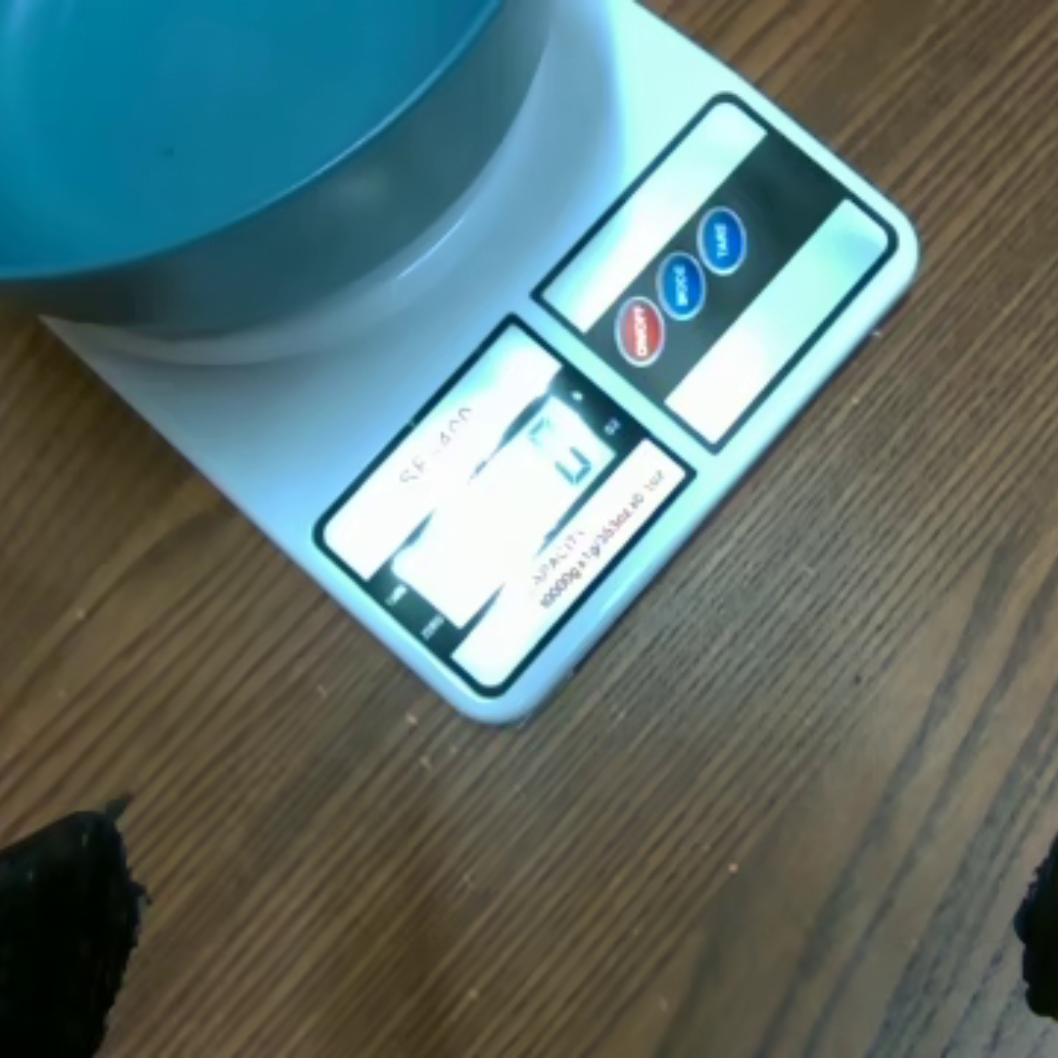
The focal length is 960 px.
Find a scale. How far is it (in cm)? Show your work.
Position in the image: (483, 430)
Edges: (273, 536), (717, 62)
Apparent size = sqrt((717 - 273)**2 + (536 - 62)**2) = 649 px
True size ~ 15.0 cm
Distance from the camera = focal length * true size / apparent size = 960 * 15.0 / 649 = 22.2 cm
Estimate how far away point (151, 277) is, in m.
0.144
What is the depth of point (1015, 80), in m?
0.239
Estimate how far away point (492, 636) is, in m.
0.207
